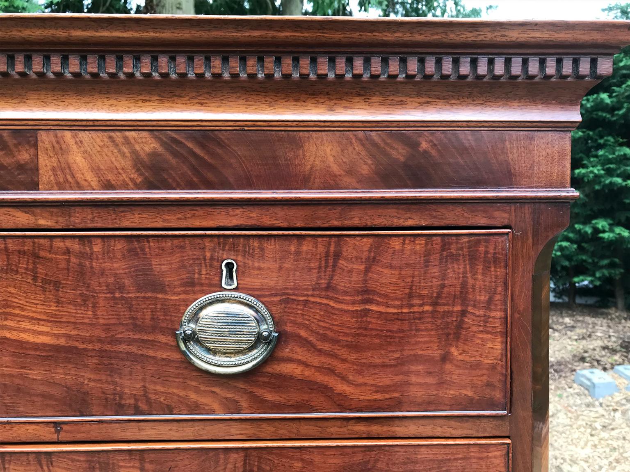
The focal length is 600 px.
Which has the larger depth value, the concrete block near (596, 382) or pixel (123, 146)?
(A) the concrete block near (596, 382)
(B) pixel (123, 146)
(A) the concrete block near (596, 382)
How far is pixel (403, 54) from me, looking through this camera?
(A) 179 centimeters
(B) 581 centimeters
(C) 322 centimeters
(A) 179 centimeters
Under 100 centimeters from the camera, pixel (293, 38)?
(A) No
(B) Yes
(A) No
